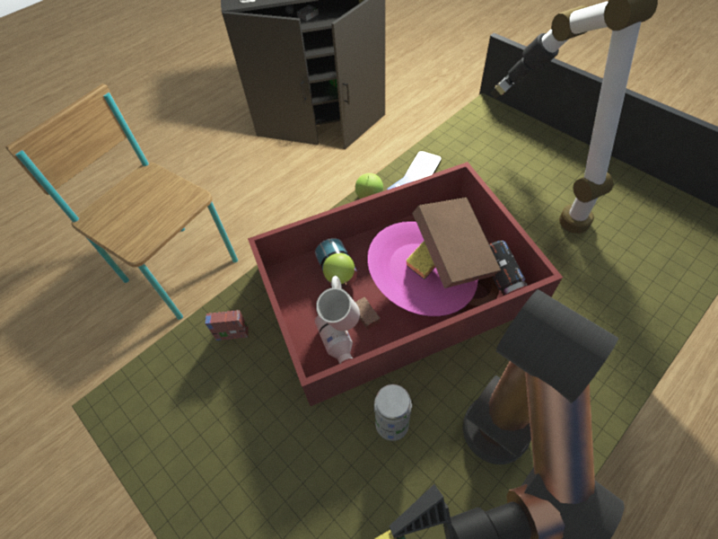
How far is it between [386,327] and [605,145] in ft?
2.086

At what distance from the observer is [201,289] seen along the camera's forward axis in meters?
2.246

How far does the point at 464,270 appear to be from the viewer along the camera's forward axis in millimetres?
1005

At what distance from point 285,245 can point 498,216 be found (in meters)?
0.532

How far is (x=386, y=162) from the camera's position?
268.3 cm

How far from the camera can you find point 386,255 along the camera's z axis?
3.588 ft

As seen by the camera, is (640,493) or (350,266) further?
(640,493)

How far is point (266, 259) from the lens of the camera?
46.41 inches

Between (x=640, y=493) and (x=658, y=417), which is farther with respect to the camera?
(x=658, y=417)

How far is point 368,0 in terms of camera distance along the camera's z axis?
7.383ft

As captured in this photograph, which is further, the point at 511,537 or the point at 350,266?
the point at 350,266

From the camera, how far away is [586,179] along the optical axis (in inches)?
43.64

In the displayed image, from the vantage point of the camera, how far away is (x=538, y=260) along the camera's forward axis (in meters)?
1.051

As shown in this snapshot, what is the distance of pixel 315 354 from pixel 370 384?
0.468 feet

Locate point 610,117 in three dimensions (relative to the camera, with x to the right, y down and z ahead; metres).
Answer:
(0.535, -0.323, 0.991)

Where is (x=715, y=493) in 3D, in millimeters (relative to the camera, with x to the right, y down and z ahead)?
(1265, 794, 1653)

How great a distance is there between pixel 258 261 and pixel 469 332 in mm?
504
